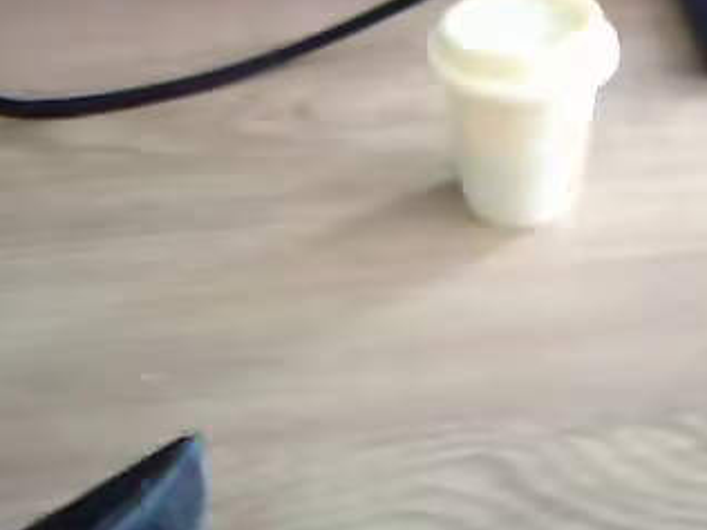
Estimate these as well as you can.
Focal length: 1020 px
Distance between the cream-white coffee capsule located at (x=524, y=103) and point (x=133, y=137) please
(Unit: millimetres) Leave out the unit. 107
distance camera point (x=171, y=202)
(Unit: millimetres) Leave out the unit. 229
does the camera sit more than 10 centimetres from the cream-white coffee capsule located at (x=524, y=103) yes
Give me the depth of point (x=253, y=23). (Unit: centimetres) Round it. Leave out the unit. 29
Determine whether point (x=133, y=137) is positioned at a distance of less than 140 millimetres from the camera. no
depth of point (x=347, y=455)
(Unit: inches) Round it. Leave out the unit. 7
